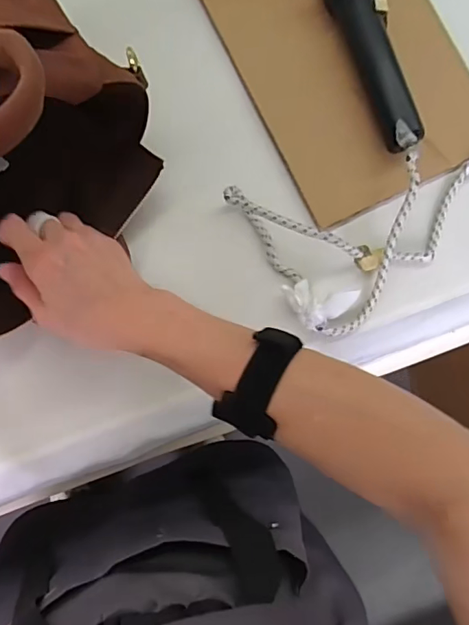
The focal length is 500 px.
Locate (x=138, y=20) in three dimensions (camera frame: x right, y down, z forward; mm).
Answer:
(-88, -255, 469)

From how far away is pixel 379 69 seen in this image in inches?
18.29

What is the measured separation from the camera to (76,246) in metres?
0.321

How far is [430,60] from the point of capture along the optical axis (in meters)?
0.514

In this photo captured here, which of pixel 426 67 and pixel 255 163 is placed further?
pixel 426 67

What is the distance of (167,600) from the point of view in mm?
296

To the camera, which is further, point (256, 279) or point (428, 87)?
point (428, 87)

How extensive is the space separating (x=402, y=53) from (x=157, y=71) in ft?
0.744

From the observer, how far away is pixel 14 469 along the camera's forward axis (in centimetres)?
37.0

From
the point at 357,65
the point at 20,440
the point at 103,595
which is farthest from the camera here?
the point at 357,65

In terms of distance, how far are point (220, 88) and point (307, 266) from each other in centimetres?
17.5

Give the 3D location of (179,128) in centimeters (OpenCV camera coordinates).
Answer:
(-5.0, -15.8, 45.6)

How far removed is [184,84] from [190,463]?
43.9cm

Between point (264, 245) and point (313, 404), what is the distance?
0.207 metres

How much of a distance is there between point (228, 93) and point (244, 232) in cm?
12.5

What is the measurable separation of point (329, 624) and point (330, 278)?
27.2cm

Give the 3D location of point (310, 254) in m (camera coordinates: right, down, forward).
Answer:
(0.061, -0.046, 0.440)

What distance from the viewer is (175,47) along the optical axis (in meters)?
0.470

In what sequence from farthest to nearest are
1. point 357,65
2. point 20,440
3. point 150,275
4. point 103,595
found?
point 357,65 > point 150,275 > point 20,440 > point 103,595

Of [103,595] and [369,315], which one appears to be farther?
[369,315]

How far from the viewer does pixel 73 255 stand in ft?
1.037

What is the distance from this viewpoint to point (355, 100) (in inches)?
18.84

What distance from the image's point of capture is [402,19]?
1.697 ft
